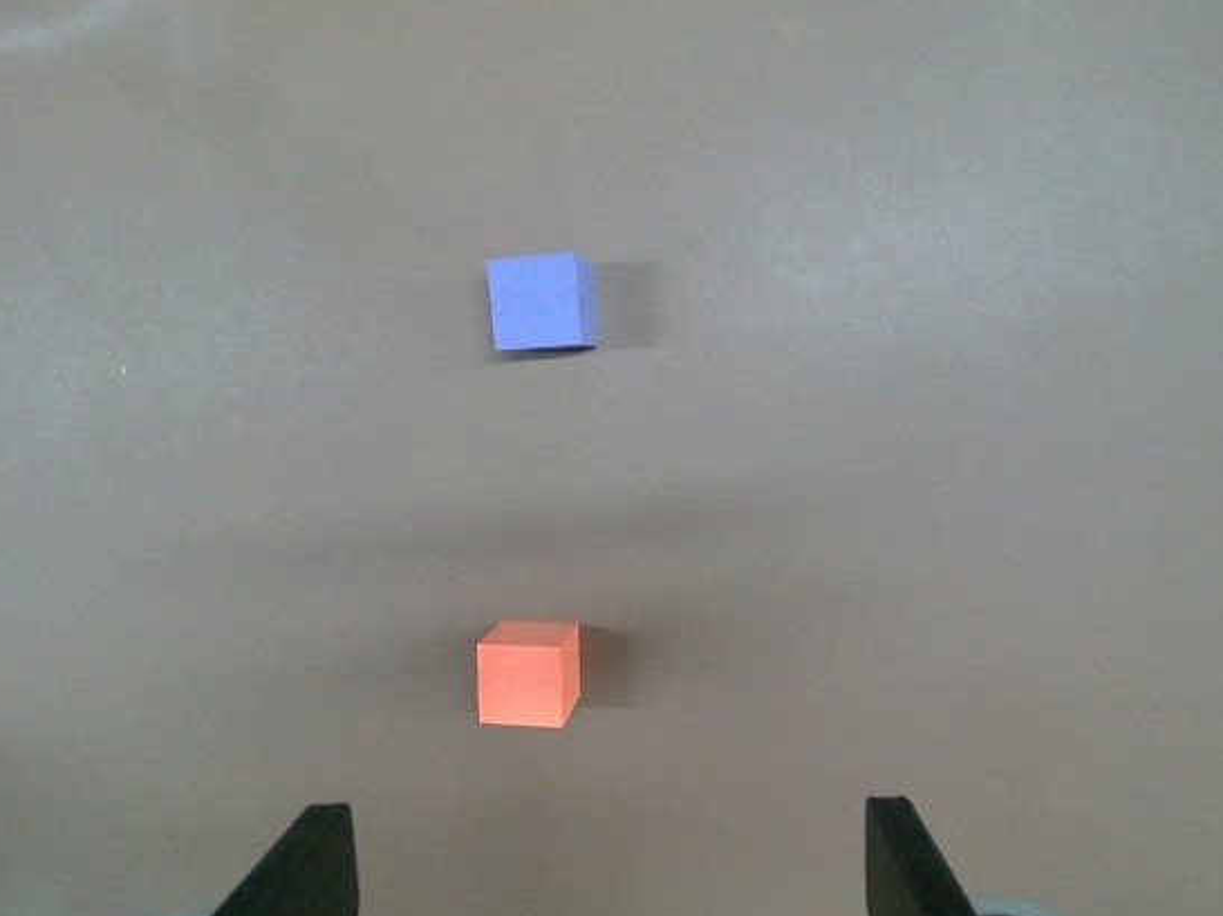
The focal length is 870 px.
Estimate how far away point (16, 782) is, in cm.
75.4
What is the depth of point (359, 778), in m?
0.715
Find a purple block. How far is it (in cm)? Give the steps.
Pixel: (538, 301)
Edge pixels: (489, 308), (596, 299)
Size in pixels = sqrt((596 - 489)^2 + (308 - 299)^2) = 107 px
Real size: about 7.4 cm
Distance = focal length * real size / size in pixels = 870 * 7.4 / 107 = 60.2 cm
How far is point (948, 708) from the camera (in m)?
0.646
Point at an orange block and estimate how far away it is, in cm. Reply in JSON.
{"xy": [529, 673], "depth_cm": 61.9}
